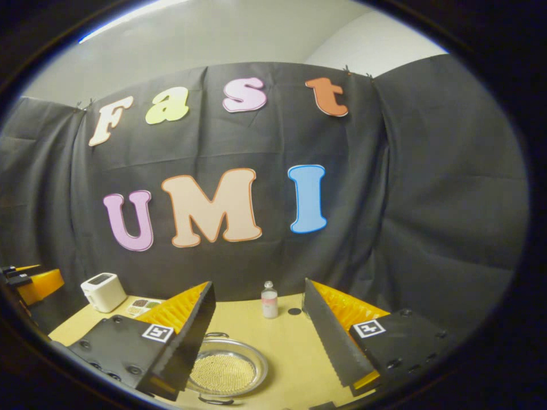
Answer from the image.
What's the camera's distance to point (219, 144) (inches)? Round it.
Approx. 27 in

What's the camera depth reading for point (303, 171) (inches)? Round it.
Approx. 29 in

What's the z-distance of point (402, 159) from the camera (inches)? Round it.
Approx. 28 in

What's the camera depth reading for point (141, 113) (inches)? Round it.
Approx. 24 in

What's the spatial distance between point (402, 159) and point (289, 103) (inches)? Round it.
Approx. 24 in

What's the spatial distance between point (191, 82) and point (141, 113) (inches)? Round it.
Approx. 12 in

Compute the norm of the vector from point (249, 228) to point (303, 171). Give it in inches. Round it.
Approx. 14 in

